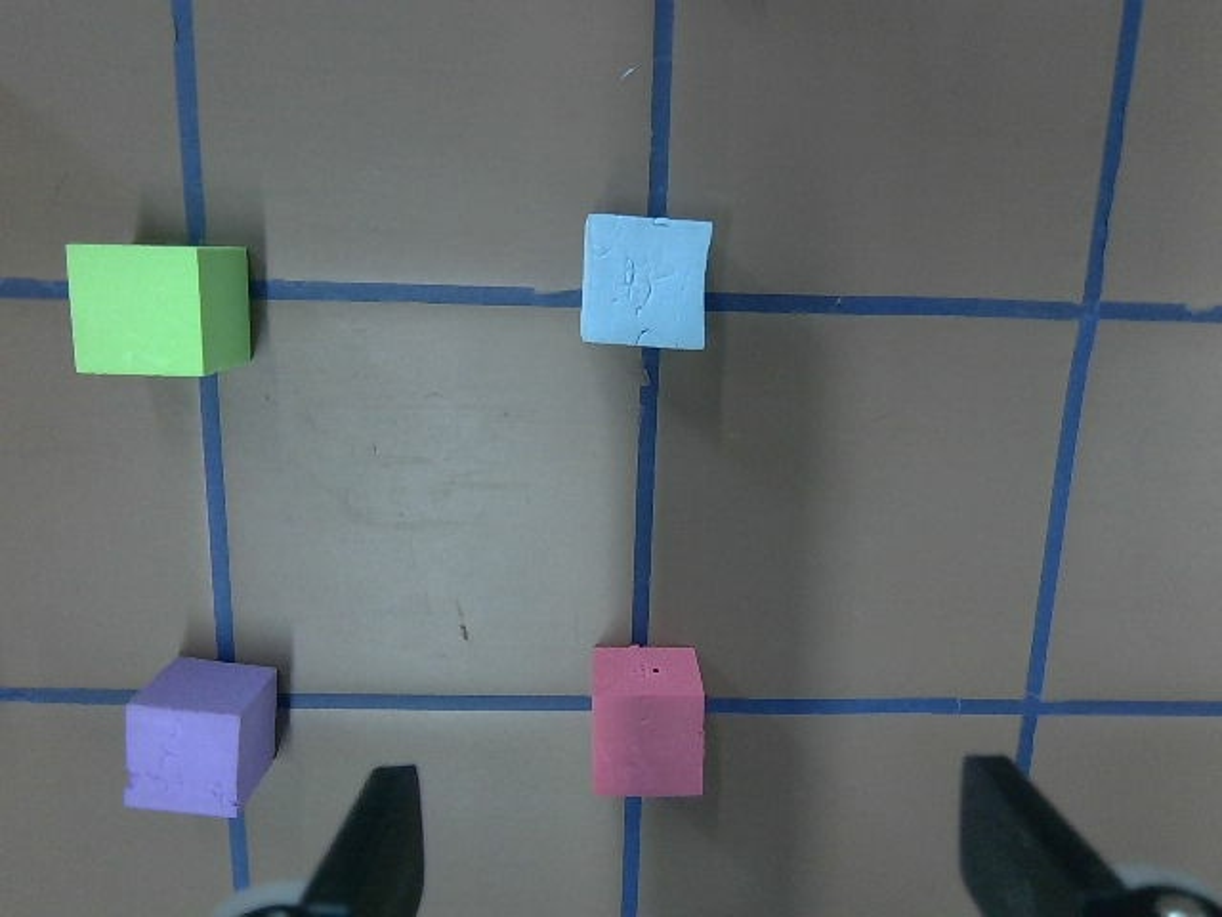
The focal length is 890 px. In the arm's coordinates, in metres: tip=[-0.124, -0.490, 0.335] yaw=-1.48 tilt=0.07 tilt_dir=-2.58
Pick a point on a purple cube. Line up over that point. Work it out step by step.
Purple cube: pixel (201, 725)
Spot straight below the gripper: (623, 458)
Error right in the image ≈ -0.223 m
Error up in the image ≈ -0.124 m
Image right, in the arm's axes = (cos(yaw), sin(yaw)) = (cos(-1.48), sin(-1.48)) = (0.091, -0.996)
Image up, in the arm's axes = (-sin(yaw), cos(yaw)) = (0.996, 0.091)
Move = error right · image right + error up · image up = -0.223 · (0.091, -0.996) + (-0.124) · (0.996, 0.091) = (-0.144, 0.211) m
New position = tip + move = (-0.124, -0.490) + (-0.144, 0.211) = (-0.268, -0.279) m
Distance to move = √((-0.144)² + 0.211²) = 0.255 m
Lined up before the move (within 0.02 m)? 0.255 ≥ 0.02, so no
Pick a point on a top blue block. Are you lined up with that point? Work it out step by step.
Top blue block: pixel (642, 277)
Spot straight below the gripper: (623, 458)
Error right in the image ≈ 0.009 m
Error up in the image ≈ 0.098 m
Image right, in the arm's axes = (cos(yaw), sin(yaw)) = (cos(-1.48), sin(-1.48)) = (0.091, -0.996)
Image up, in the arm's axes = (-sin(yaw), cos(yaw)) = (0.996, 0.091)
Move = error right · image right + error up · image up = 0.009 · (0.091, -0.996) + 0.098 · (0.996, 0.091) = (0.098, 0.000) m
New position = tip + move = (-0.124, -0.490) + (0.098, 0.000) = (-0.026, -0.490) m
Distance to move = √(0.098² + 0.000²) = 0.098 m
Lined up (within 0.02 m)? 0.098 ≥ 0.02, so no
